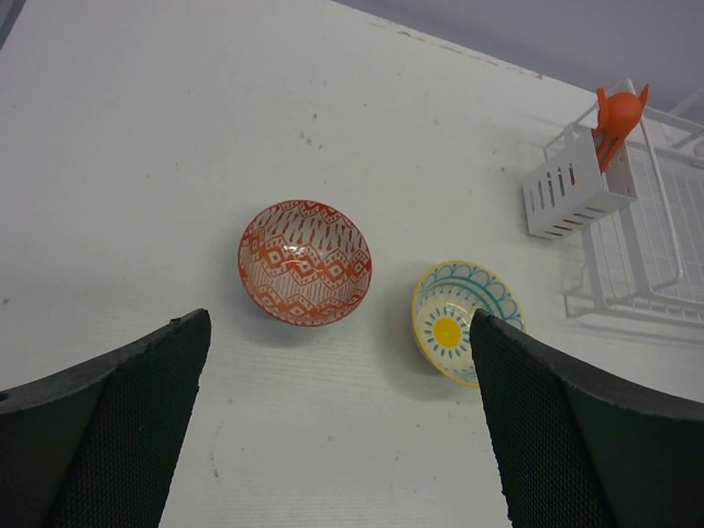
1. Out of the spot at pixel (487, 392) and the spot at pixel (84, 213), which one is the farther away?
The spot at pixel (84, 213)
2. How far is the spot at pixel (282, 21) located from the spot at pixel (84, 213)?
341 mm
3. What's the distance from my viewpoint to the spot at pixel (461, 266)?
427 mm
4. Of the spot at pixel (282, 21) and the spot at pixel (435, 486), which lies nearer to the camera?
The spot at pixel (435, 486)
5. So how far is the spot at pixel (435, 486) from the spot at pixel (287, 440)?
143 mm
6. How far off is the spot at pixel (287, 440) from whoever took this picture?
364 mm
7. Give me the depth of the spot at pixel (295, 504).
348 mm
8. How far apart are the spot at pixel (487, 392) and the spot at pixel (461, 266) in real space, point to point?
308 mm
